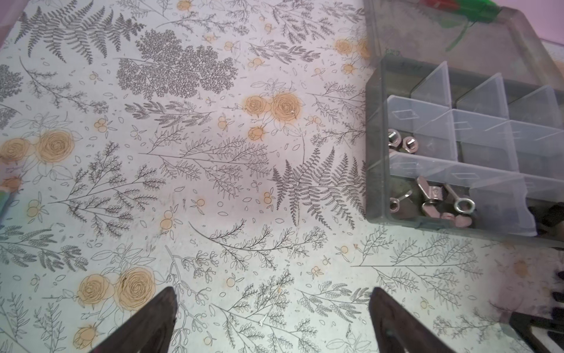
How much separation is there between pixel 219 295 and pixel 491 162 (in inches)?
13.90

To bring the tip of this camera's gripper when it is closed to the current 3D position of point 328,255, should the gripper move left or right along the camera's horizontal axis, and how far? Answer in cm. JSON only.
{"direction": "right", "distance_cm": 6.5}

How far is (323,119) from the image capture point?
27.5 cm

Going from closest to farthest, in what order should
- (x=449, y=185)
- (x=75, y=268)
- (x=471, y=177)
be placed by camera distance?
(x=75, y=268) → (x=471, y=177) → (x=449, y=185)

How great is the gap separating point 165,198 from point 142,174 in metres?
0.040

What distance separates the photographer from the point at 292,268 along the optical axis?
0.226 m

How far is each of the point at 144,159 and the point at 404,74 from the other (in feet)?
1.155

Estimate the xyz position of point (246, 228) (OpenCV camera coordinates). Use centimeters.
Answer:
(-3.3, 4.7, 23.1)

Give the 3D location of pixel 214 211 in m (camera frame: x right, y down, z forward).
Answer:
(-0.070, 0.029, 0.232)

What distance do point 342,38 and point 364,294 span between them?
0.344m

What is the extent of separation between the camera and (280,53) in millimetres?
295

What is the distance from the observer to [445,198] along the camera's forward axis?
251mm

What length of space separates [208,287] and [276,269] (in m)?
0.075

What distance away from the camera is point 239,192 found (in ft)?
0.788

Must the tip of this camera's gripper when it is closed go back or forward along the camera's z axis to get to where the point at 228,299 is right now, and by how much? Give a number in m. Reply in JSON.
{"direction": "forward", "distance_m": 0.118}

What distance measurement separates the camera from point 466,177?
0.774 feet

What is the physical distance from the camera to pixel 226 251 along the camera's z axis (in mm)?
223

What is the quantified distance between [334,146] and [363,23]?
21.8cm

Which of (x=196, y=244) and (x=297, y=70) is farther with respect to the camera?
(x=297, y=70)

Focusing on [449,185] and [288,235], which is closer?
[288,235]

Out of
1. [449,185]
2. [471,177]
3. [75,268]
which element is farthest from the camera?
[449,185]

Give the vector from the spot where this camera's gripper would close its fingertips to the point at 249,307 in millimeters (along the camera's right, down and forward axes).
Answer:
(-25, 71, 118)

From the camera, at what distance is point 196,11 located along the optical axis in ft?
0.976

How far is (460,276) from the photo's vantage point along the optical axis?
24.2 centimetres

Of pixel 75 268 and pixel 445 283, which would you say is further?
pixel 445 283

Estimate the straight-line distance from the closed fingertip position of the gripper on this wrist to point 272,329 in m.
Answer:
0.147

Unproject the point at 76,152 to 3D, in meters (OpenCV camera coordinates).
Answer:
(-0.233, -0.036, 0.232)
